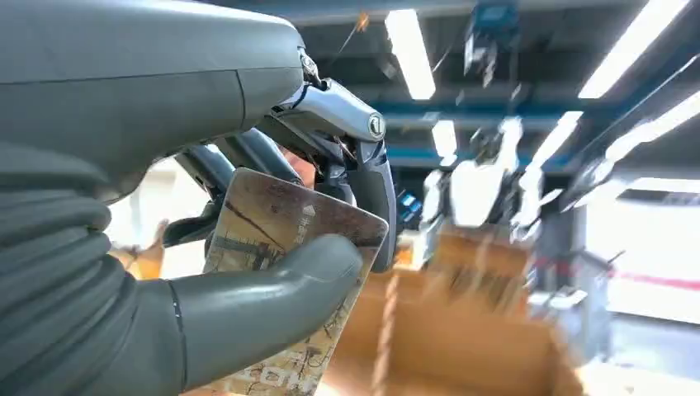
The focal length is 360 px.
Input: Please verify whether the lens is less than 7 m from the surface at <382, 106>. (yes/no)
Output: yes
